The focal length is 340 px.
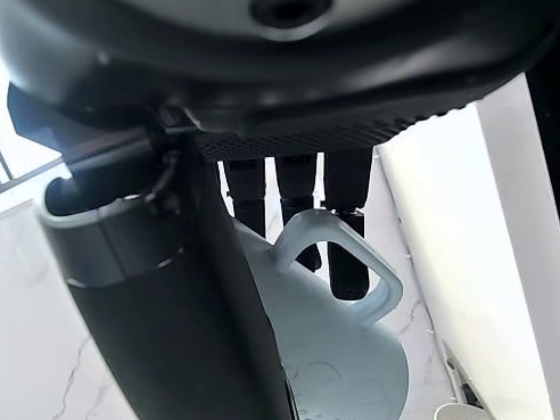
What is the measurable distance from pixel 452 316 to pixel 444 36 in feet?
2.342

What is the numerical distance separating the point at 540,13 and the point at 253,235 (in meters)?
0.096

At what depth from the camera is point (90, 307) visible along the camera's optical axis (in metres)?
0.071

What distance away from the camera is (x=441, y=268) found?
0.623 meters

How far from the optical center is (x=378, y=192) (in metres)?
0.866

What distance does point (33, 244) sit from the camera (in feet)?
3.027

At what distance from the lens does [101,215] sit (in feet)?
0.208

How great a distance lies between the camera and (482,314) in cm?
48.2

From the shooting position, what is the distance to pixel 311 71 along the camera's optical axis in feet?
0.184

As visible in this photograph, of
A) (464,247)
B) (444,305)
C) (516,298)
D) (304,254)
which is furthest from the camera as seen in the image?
(444,305)

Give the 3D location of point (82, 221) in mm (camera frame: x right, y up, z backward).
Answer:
(-38, -2, -63)

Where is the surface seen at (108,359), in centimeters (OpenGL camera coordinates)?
(-4.1, -3.6, -7.7)

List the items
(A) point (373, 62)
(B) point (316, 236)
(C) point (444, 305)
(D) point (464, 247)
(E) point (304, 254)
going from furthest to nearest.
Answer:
(C) point (444, 305) > (D) point (464, 247) > (E) point (304, 254) > (B) point (316, 236) > (A) point (373, 62)

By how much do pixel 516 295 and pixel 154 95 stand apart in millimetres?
405

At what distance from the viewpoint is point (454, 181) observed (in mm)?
431

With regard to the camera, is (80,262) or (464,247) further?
(464,247)

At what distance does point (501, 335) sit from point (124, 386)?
1.581ft

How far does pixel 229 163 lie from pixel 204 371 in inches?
3.23

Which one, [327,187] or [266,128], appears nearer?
[266,128]

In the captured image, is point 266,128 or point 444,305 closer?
point 266,128

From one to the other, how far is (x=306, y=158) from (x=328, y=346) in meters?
0.076

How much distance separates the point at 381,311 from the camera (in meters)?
0.146

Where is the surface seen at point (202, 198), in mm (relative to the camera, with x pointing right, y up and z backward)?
(-17, 2, -73)
